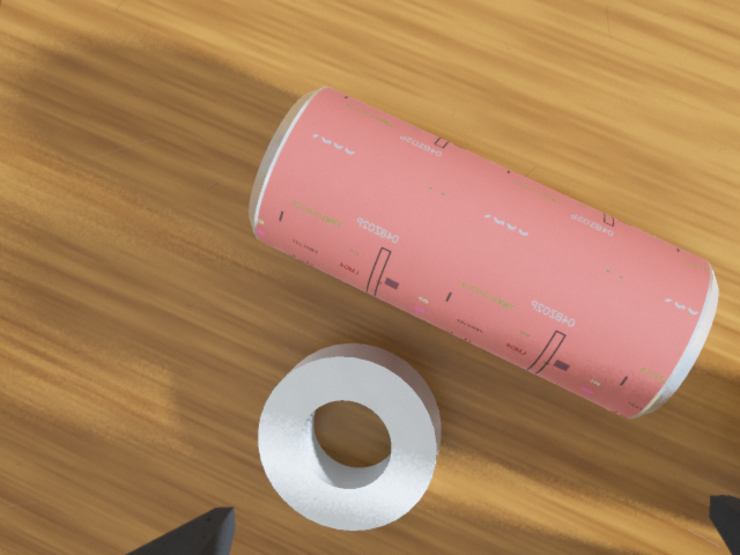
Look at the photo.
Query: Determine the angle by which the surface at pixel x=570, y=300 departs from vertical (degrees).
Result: 84
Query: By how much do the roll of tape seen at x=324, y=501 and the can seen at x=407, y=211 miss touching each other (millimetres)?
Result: 24
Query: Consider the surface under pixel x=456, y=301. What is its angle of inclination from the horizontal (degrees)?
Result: 28
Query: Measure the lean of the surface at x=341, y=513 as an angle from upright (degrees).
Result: 90
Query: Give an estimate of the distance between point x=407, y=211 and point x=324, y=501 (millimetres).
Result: 114
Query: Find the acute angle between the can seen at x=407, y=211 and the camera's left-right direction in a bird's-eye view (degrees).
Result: 24
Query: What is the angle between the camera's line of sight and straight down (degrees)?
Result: 14
